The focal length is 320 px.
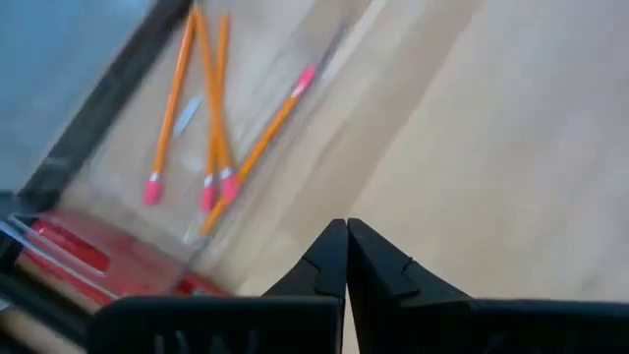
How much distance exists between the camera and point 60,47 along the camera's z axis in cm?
29.7

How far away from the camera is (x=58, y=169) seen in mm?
290

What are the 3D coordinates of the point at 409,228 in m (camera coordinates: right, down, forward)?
(0.089, 0.047, 0.307)

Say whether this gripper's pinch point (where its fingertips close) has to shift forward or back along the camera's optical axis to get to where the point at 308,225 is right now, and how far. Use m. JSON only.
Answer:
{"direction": "forward", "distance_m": 0.197}

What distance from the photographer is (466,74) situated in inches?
12.23

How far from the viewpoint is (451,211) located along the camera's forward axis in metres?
0.308

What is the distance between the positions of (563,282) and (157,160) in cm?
40.9

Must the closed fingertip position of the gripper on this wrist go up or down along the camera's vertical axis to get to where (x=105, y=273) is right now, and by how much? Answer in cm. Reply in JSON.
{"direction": "down", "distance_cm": 5.3}

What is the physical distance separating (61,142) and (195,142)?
11.8cm

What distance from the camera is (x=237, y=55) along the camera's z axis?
12.14 inches

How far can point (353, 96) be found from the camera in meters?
0.309

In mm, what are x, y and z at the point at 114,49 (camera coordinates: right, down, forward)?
(-191, -123, 296)

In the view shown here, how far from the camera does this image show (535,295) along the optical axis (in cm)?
30.7

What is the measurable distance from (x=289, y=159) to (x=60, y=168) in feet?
0.694

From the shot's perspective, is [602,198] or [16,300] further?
[602,198]

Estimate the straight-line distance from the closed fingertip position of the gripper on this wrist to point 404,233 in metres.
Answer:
0.213

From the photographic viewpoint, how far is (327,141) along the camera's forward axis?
0.308m

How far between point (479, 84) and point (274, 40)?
0.205m

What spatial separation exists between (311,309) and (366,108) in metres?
0.291

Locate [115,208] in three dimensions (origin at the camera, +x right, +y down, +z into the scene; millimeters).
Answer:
(-193, 28, 301)

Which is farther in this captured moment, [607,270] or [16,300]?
[607,270]

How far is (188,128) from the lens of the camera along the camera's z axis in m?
0.304

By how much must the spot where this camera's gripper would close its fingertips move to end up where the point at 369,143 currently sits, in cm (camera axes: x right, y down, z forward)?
(4.0, -5.5, 19.9)

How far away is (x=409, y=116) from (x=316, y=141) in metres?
0.093
